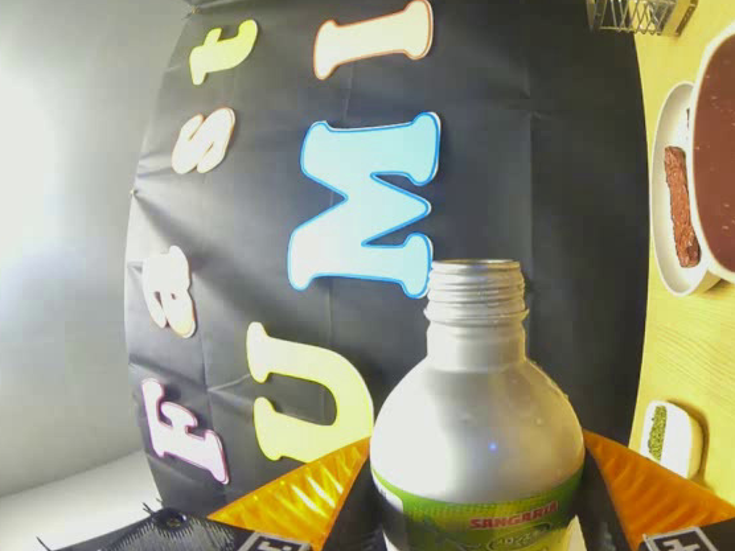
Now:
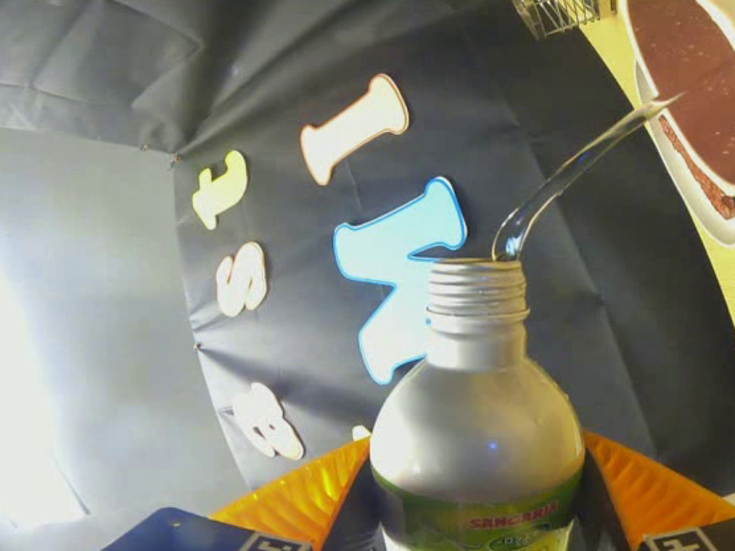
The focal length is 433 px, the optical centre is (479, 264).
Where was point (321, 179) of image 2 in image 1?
[321, 73]
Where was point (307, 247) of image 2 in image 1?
[278, 131]
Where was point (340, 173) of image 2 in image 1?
[340, 74]
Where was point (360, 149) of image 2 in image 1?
[369, 59]
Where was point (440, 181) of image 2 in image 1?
[431, 117]
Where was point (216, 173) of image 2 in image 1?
[224, 35]
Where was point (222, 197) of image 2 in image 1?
[220, 59]
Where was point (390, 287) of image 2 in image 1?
[342, 197]
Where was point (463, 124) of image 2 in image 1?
[477, 74]
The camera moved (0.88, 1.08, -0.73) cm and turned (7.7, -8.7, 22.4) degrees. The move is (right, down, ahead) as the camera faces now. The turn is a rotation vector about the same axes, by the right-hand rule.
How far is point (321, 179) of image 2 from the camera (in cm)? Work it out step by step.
In image 1: (321, 73)
Lens distortion: too large to triangulate
Depth ≈ 89.0 cm
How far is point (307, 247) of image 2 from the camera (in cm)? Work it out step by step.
In image 1: (278, 131)
Lens distortion: too large to triangulate
Depth ≈ 89.4 cm
